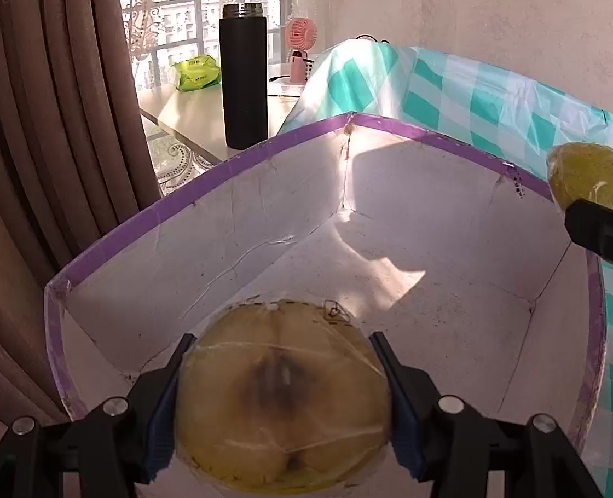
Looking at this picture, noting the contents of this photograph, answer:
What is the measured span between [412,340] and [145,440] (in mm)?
234

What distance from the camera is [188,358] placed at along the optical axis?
9.3 cm

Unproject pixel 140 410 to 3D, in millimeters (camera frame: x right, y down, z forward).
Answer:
(-42, 41, 72)

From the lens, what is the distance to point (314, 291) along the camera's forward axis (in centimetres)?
29.7

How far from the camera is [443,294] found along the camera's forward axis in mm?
294

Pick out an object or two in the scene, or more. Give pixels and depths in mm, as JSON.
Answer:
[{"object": "white box", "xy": [396, 203], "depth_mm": 343}]

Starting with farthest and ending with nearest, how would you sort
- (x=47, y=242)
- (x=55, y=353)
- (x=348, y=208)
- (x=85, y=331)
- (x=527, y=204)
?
(x=47, y=242)
(x=348, y=208)
(x=527, y=204)
(x=85, y=331)
(x=55, y=353)

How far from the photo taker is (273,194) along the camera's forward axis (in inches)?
11.21

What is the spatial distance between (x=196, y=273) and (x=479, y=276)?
267 mm

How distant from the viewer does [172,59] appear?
1.009 meters

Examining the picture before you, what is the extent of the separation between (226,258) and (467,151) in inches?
9.14

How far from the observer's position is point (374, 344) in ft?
0.347

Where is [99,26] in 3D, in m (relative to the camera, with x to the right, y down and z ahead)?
(-0.387, -0.432, 0.449)

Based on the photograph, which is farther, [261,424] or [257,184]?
[257,184]

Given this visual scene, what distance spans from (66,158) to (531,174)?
73.7 centimetres

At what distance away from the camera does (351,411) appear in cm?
8.1

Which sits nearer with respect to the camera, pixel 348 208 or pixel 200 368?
pixel 200 368

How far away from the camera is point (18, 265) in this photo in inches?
19.92
